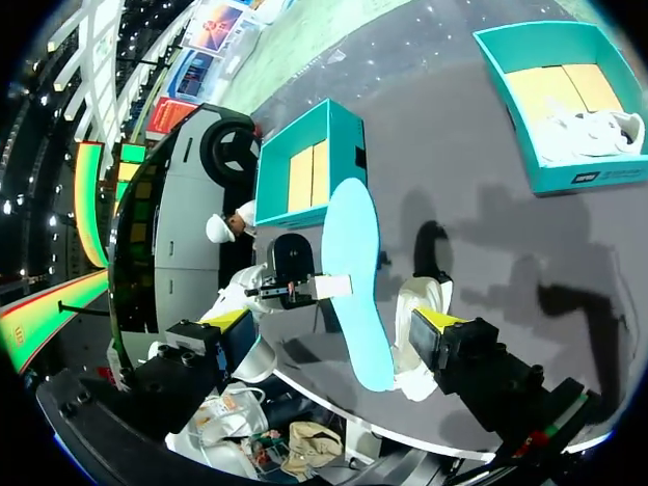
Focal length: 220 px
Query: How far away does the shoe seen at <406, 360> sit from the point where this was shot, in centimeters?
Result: 33.4
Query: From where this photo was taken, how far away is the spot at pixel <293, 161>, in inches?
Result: 32.2
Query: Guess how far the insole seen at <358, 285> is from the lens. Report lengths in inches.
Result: 8.9
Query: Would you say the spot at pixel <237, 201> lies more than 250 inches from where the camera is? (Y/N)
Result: N.
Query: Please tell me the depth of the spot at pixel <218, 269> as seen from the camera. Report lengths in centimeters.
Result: 240.8
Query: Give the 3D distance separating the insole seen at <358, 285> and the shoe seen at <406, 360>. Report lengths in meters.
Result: 0.229
